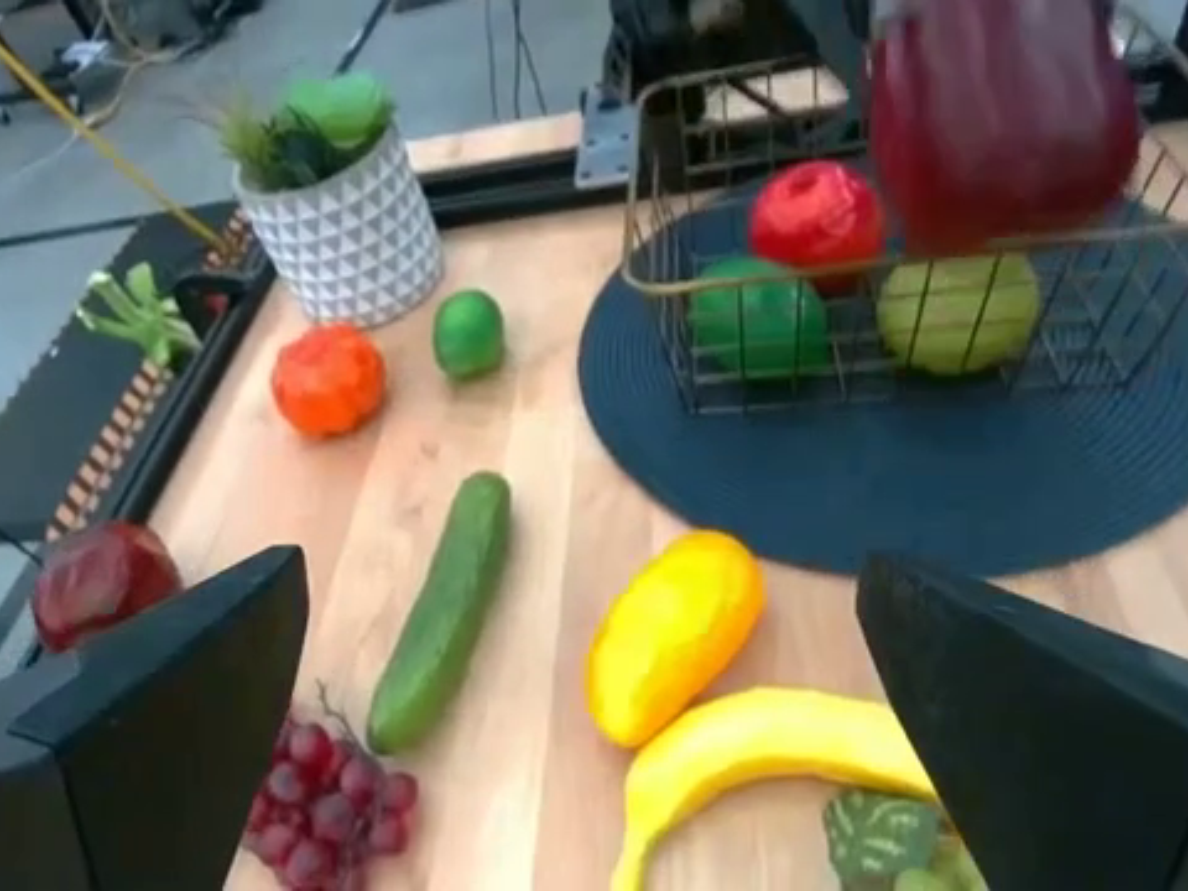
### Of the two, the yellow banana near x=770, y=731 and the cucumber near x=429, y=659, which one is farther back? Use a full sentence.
Of the two, the yellow banana near x=770, y=731 and the cucumber near x=429, y=659, the farther is the cucumber.

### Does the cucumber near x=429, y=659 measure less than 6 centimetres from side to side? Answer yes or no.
Yes

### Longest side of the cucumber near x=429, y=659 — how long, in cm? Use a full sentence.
At full length, the cucumber near x=429, y=659 measures close to 15.8 centimetres.

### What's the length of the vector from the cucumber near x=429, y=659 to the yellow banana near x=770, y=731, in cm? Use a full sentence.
The direct distance between the cucumber near x=429, y=659 and the yellow banana near x=770, y=731 works out to 15.9 centimetres.

